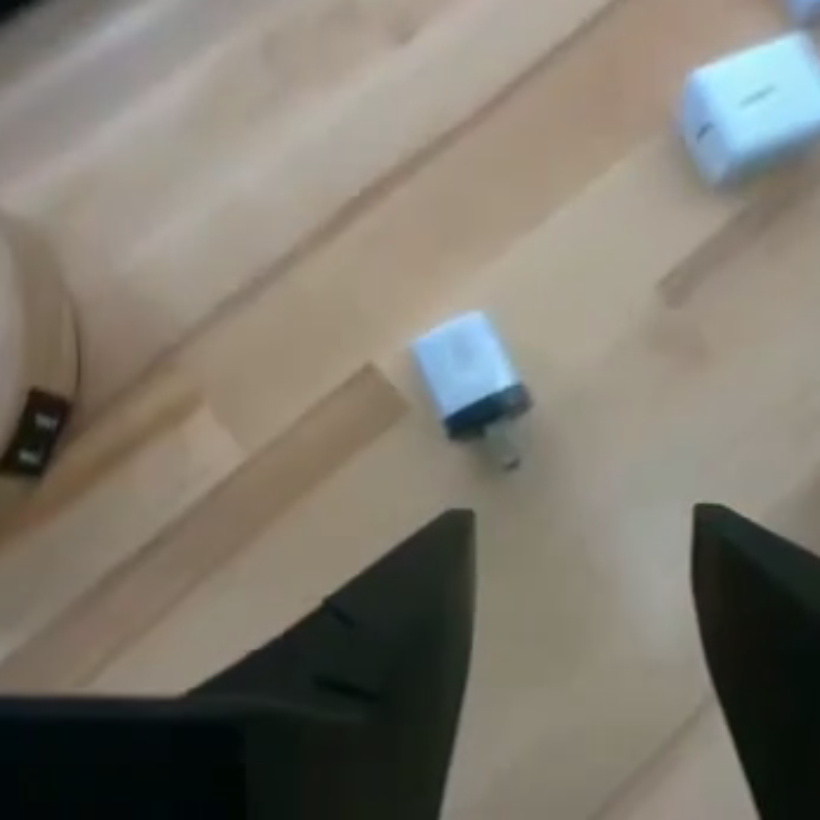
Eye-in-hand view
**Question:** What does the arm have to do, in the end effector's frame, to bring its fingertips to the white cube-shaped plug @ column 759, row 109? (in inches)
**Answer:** Right 2.8 inches, up 2.4 inches, forward 7.1 inches

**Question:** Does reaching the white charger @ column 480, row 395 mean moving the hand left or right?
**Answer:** Left

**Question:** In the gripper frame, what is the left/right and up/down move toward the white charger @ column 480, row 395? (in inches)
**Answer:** Left 0.9 inches, down 0.9 inches

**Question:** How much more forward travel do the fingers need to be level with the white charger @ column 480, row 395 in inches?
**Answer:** About 4.9 inches

